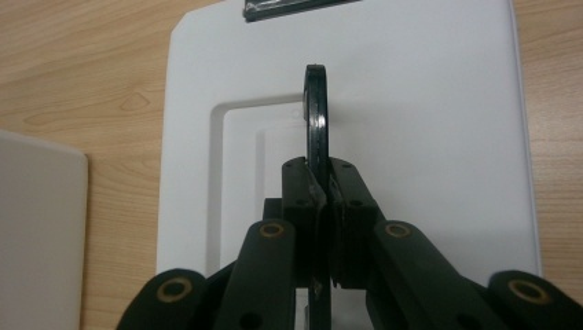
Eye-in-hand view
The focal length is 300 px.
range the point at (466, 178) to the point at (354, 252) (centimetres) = 10.5
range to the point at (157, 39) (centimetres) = 25.3
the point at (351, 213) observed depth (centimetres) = 7.5
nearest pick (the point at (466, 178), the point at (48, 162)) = point at (466, 178)
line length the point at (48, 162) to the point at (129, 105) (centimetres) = 7.3
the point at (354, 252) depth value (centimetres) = 7.7
